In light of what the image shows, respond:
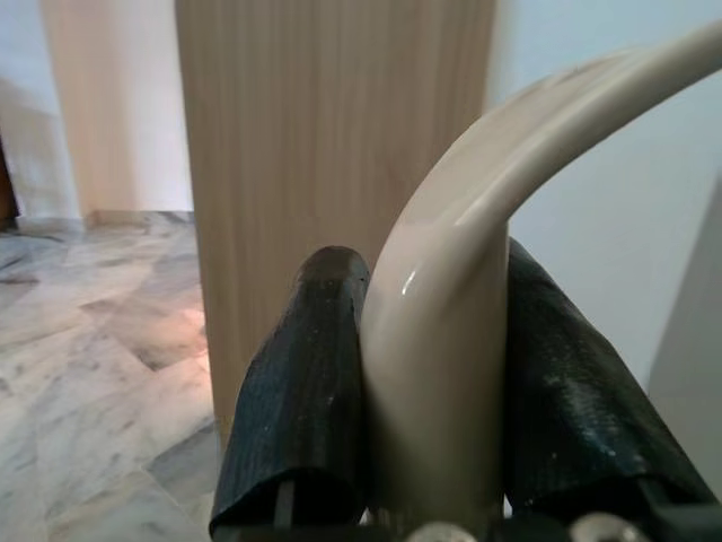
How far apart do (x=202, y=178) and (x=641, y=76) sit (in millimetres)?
692

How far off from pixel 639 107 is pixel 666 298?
12.03 inches

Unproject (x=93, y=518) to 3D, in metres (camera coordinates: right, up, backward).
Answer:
(-0.521, -0.495, -0.893)

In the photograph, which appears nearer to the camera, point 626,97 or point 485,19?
point 626,97

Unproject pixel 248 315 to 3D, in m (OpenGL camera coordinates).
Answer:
(-0.195, -0.088, -0.801)

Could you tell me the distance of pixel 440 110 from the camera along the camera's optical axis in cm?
65.0

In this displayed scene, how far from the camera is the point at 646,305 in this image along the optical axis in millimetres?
355

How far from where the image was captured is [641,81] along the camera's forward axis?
3.38 inches

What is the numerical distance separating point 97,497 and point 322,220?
759mm

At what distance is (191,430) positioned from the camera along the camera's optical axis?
3.664ft

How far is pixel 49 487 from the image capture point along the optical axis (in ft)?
3.145

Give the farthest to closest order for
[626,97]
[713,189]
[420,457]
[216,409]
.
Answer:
[216,409] > [713,189] > [626,97] > [420,457]

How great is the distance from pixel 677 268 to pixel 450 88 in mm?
413

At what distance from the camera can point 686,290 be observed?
1.046 feet

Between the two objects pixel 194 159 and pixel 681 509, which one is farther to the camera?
pixel 194 159

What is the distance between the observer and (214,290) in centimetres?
78.4

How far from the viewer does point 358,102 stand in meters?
0.644

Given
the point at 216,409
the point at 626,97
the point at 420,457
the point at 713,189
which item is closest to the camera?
the point at 420,457

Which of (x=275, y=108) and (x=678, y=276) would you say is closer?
(x=678, y=276)

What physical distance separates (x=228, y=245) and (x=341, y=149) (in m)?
0.247

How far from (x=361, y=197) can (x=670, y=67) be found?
2.050ft

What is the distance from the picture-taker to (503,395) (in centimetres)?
6.2

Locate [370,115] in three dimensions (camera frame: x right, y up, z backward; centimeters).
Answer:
(1.5, 21.4, -65.2)
